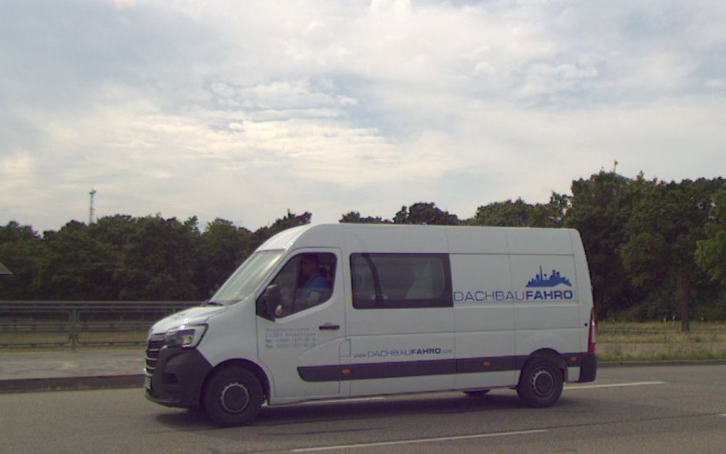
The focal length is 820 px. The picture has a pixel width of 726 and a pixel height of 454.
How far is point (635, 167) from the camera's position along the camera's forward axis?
68596 mm

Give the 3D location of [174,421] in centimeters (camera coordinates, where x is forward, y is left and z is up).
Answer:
(944, 217, -217)

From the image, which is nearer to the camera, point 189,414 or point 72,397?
point 189,414

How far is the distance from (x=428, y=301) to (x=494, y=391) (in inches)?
94.9

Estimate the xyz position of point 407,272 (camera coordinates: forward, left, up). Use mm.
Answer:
(10460, -566, -571)

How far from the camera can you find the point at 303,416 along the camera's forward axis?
386 inches

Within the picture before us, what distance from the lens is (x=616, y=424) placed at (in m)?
9.03

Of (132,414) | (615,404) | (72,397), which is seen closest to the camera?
(132,414)

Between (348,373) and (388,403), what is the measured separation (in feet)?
3.72

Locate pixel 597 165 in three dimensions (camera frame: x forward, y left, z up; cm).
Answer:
(6848, -1955, 492)

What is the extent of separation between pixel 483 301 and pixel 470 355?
28.5 inches

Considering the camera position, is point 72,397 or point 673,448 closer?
point 673,448

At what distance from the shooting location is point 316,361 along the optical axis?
9926 millimetres

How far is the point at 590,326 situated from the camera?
456 inches

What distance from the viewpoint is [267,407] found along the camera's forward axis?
10.6 metres

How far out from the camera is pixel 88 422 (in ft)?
30.9

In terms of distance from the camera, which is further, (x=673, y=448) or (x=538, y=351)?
(x=538, y=351)

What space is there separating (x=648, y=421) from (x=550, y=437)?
1658mm

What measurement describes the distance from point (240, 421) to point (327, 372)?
1.24 metres

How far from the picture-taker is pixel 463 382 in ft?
35.2

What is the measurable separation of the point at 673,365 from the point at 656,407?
301 inches

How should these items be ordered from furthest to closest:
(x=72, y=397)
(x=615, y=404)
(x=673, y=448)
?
(x=72, y=397) > (x=615, y=404) > (x=673, y=448)

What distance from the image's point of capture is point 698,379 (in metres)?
14.3
